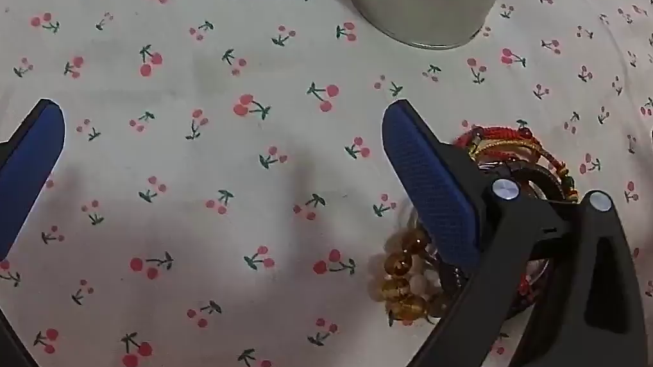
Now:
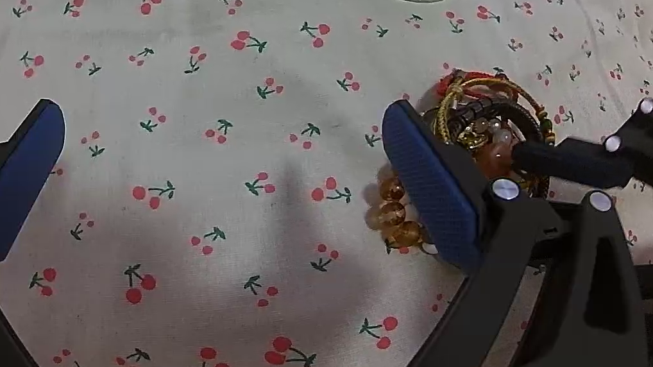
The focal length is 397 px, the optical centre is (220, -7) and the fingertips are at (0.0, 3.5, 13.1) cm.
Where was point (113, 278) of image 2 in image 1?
[111, 344]
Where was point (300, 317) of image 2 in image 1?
out of view
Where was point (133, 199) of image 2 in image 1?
[131, 270]
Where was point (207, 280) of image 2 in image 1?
[202, 351]
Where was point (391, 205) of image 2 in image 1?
[395, 281]
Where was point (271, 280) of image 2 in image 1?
[266, 354]
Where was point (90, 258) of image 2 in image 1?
[89, 323]
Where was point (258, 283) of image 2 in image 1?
[252, 356]
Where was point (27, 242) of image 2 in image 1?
[31, 303]
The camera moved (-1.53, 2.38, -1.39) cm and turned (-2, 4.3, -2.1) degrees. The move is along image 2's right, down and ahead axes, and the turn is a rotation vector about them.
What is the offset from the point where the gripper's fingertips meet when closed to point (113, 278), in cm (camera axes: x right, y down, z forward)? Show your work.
In image 1: (111, 344)
Lens distortion: too large to triangulate
Depth ≈ 12.5 cm
Right of the camera ≈ -4.3 cm
Down from the camera ≈ 11.5 cm
From the fingertips = (right, down, depth) - fingertips = (-4.3, 11.5, 12.5) - (0.0, 3.5, 13.1) = (-4.3, 8.0, -0.6) cm
Would the fingertips close on that exact spot? no
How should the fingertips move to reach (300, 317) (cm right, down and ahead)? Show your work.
In image 1: out of view, so can't triangulate
Depth ≈ 11.1 cm
Right of the camera ≈ 3.1 cm
Down from the camera ≈ 12.4 cm
From the fingertips = (right, down, depth) - fingertips = (3.1, 12.4, 11.1) - (0.0, 3.5, 13.1) = (3.1, 8.9, -2.0) cm
Would the fingertips close on that exact spot? no
